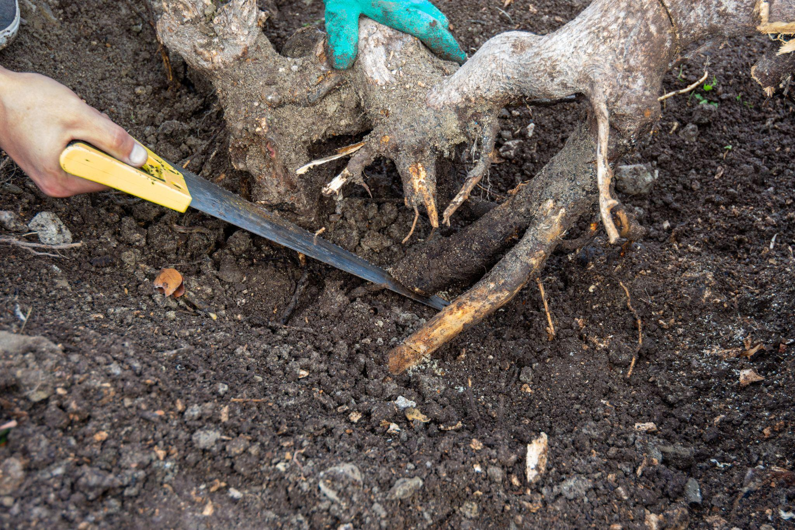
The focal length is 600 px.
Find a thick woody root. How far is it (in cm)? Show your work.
Pixel: (507, 218)
Edges: (408, 285), (625, 142)
Apparent size = √((625 - 408)² + (285 - 142)²) = 260 px
Real size ≈ 27.4 cm
Depth = focal length · real size / apparent size = 600 · 27.4 / 260 = 63.2 cm
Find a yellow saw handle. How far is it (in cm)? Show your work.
Pixel: (127, 176)
Edges: (60, 153), (189, 195)
Apparent size = √((189 - 60)² + (195 - 153)²) = 136 px
Real size ≈ 11.9 cm
Depth = focal length · real size / apparent size = 600 · 11.9 / 136 = 52.5 cm
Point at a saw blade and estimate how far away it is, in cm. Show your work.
Pixel: (289, 235)
Edges: (177, 168), (442, 306)
Apparent size = √((442 - 177)² + (306 - 168)²) = 299 px
Real size ≈ 31.8 cm
Depth = focal length · real size / apparent size = 600 · 31.8 / 299 = 63.8 cm
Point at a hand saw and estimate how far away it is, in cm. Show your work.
Pixel: (223, 208)
Edges: (67, 148), (445, 300)
Apparent size = √((445 - 67)² + (300 - 148)²) = 407 px
Real size ≈ 40.1 cm
Depth = focal length · real size / apparent size = 600 · 40.1 / 407 = 59.1 cm
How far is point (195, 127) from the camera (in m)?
0.772
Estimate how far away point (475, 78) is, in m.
0.621
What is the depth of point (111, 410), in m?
0.454
